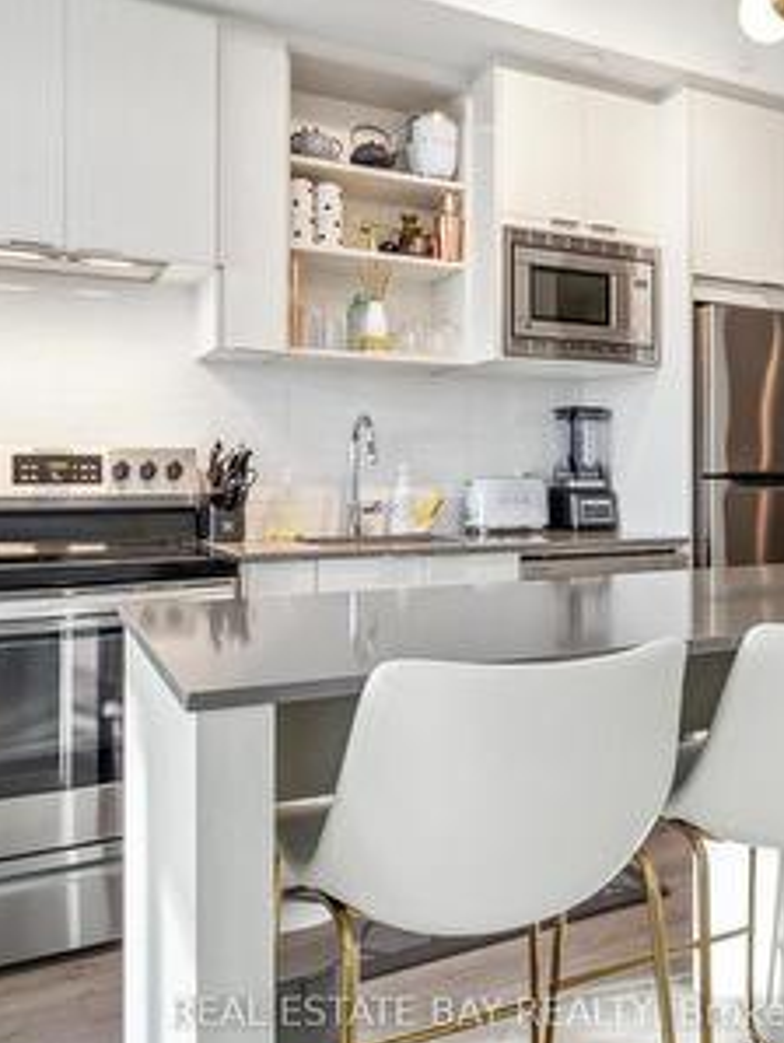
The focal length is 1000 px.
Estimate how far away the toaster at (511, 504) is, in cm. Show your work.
Endpoints: (464, 504), (548, 504)
True size ≈ 29.6 cm
Size in pixels = 548 - 464 = 84 px
Distance from the camera = focal length · true size / size in pixels = 1000 · 29.6 / 84 = 352.4 cm
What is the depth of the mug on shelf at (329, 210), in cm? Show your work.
Endpoints: (329, 182), (329, 246)
True size ≈ 20.6 cm
Size in pixels = 246 - 182 = 64 px
Distance from the camera = focal length · true size / size in pixels = 1000 · 20.6 / 64 = 321.9 cm
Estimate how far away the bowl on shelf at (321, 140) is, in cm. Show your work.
Endpoints: (290, 137), (346, 146)
True size ≈ 18.3 cm
Size in pixels = √((346 - 290)² + (146 - 137)²) = 57 px
Distance from the camera = focal length · true size / size in pixels = 1000 · 18.3 / 57 = 321.1 cm
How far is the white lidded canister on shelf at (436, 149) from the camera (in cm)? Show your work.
Endpoints: (433, 110), (433, 178)
True size ≈ 23.0 cm
Size in pixels = 178 - 110 = 68 px
Distance from the camera = focal length · true size / size in pixels = 1000 · 23.0 / 68 = 338.2 cm
